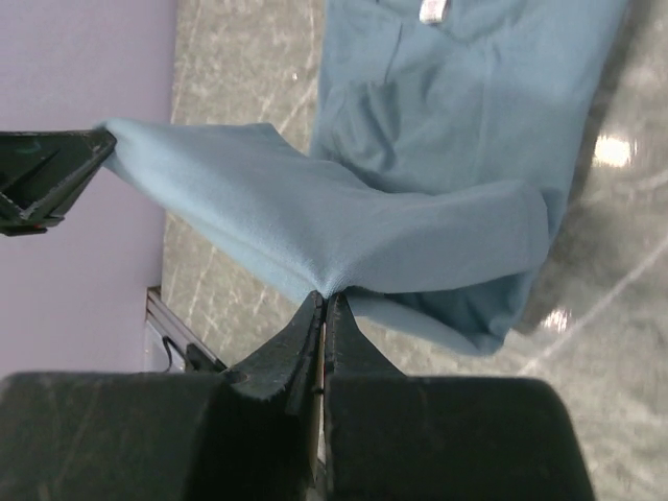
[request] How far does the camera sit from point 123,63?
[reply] 26.3 inches.
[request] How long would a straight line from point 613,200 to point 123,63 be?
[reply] 28.5 inches.
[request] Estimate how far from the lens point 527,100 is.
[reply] 11.2 inches.
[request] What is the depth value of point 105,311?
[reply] 31.0 inches.
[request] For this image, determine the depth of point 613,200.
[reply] 10.3 inches.
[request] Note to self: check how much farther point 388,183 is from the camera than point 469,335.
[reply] 3.5 inches.
